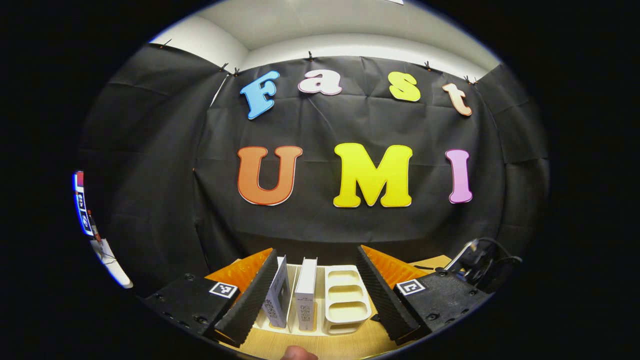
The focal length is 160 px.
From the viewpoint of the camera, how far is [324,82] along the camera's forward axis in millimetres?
714

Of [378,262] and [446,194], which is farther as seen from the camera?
[446,194]

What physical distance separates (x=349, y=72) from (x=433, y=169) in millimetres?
756

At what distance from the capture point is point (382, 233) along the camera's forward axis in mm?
595

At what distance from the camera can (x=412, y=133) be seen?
643mm

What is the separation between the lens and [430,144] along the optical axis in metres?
0.612

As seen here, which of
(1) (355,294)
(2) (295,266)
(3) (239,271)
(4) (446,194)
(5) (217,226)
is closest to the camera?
(3) (239,271)

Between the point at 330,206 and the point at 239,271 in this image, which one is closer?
the point at 239,271

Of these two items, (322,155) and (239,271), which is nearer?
(239,271)

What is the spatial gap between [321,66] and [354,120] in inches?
19.49

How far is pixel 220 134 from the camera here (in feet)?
2.318

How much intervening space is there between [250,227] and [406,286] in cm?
71.1

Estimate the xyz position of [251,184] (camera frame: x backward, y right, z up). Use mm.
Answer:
(-676, -309, -10)

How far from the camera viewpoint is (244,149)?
0.698m

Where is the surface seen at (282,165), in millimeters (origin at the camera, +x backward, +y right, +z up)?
(-677, -159, 85)

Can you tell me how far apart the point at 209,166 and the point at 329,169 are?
61.4cm

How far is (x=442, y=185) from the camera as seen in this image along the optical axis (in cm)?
57.4

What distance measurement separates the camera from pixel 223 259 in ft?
2.098

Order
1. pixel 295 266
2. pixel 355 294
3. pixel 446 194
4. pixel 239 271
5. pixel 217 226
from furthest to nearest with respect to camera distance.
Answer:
pixel 217 226 → pixel 446 194 → pixel 295 266 → pixel 355 294 → pixel 239 271

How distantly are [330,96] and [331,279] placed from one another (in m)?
0.854

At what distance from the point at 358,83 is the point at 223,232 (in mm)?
1140

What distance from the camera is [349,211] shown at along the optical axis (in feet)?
2.046

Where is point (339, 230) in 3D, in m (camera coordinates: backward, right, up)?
(-0.615, 0.082, -0.222)
